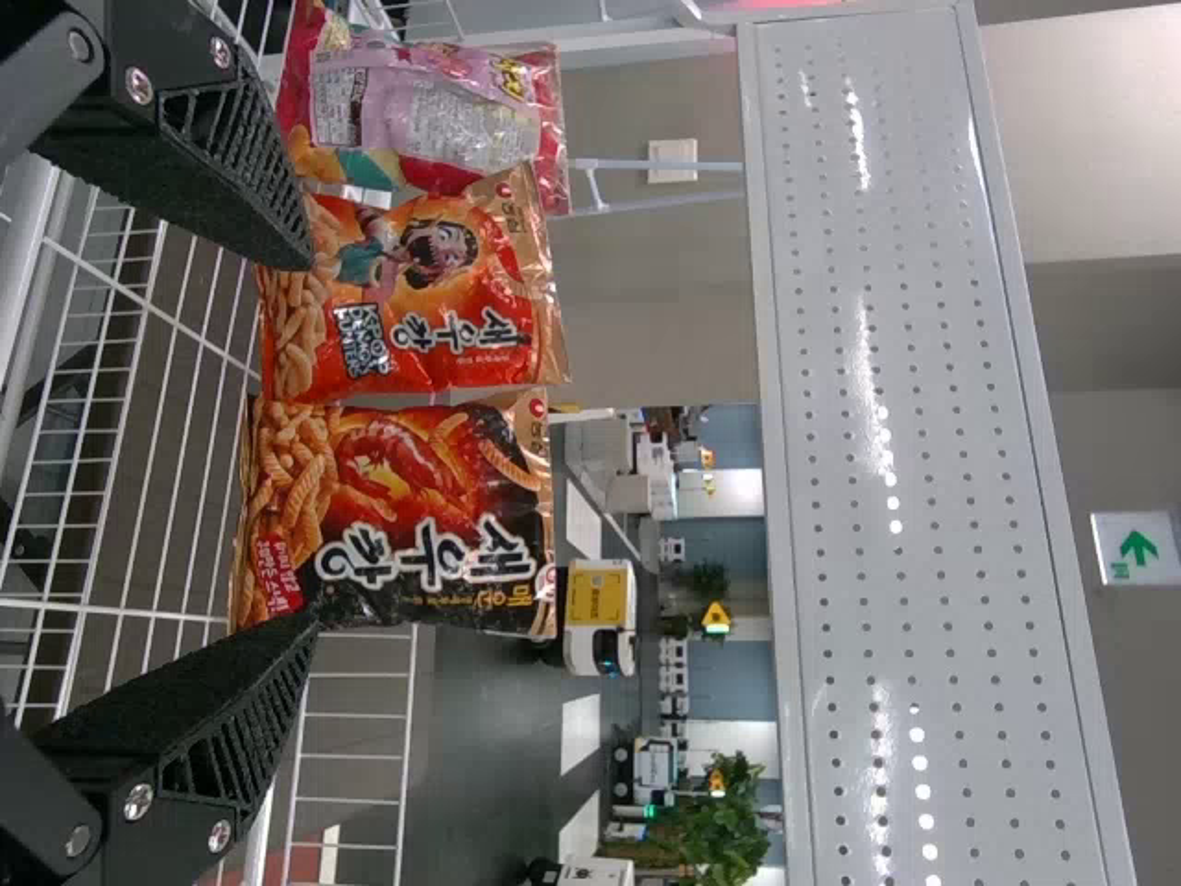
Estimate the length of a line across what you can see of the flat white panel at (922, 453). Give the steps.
Actual size ≈ 19.6 cm
Edge pixels: (765, 480), (1052, 432)
Size in pixels = √((1052 − 765)² + (480 − 432)²) = 291 px
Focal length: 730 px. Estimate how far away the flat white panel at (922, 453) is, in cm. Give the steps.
Depth = focal length × actual size / size in pixels = 730 × 19.6 / 291 = 49.2 cm
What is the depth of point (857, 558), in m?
0.476
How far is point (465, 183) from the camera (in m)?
0.555
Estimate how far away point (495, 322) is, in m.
0.523
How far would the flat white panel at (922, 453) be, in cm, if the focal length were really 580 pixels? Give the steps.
Depth = focal length × actual size / size in pixels = 580 × 19.6 / 291 = 39.1 cm
